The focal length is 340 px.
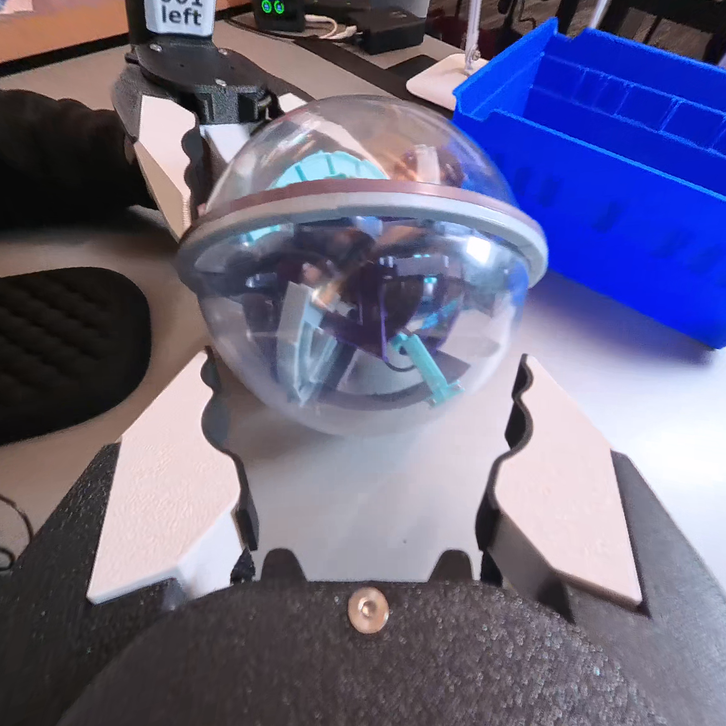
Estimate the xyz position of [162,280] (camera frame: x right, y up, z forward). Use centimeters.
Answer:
(-16.3, 6.7, 28.0)

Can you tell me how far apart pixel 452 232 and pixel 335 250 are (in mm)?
36

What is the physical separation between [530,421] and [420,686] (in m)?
0.07

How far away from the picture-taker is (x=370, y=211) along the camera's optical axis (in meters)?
0.10

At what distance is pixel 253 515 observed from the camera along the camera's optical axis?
76mm

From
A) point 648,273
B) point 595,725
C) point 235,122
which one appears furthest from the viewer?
point 648,273

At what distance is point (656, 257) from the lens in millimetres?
246

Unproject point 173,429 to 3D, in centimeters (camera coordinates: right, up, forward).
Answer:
(-4.9, -1.7, 8.8)

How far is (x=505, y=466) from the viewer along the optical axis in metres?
0.08

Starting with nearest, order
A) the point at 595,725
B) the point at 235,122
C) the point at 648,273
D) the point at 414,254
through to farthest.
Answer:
the point at 595,725 < the point at 414,254 < the point at 235,122 < the point at 648,273

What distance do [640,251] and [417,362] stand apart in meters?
0.24

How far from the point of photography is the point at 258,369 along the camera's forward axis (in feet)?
0.42

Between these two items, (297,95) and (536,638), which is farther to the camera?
(297,95)

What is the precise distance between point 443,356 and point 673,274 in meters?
0.24

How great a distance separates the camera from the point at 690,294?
250 mm

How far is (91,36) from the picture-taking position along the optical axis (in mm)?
459

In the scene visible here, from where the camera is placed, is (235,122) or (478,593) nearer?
(478,593)

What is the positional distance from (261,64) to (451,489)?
0.60 metres

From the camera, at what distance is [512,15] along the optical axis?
1.87 m

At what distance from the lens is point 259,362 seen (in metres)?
0.12

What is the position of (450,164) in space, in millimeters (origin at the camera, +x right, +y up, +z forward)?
(29, 66, 115)

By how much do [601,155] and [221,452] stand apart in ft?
0.93
